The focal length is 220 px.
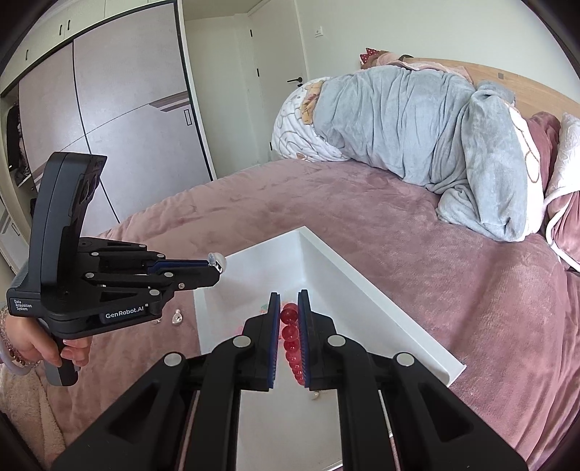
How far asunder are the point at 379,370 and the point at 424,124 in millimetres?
703

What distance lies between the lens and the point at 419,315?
261mm

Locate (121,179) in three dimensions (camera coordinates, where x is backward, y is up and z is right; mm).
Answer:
(-1344, 491, -1332)

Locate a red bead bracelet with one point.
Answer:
[290, 335]

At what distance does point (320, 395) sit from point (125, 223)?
2.439 feet

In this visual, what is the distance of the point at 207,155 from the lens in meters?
1.709

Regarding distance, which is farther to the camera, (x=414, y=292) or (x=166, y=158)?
(x=166, y=158)

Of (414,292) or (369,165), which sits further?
(369,165)

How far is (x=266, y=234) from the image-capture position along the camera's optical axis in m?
0.523

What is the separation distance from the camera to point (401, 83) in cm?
53.7

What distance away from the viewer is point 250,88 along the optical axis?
6.862 ft

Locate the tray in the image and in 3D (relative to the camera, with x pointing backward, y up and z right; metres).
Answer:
(363, 286), at (-0.216, -0.047, 0.075)

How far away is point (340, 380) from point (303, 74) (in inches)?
81.89

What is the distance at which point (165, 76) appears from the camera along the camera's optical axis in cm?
118.0

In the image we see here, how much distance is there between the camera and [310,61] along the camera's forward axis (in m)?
1.378

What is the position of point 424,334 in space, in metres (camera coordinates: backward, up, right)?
(-0.150, -0.078, 0.113)

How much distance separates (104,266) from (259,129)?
265.4 cm

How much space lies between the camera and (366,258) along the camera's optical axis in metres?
0.397

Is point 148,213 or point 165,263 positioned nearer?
point 165,263
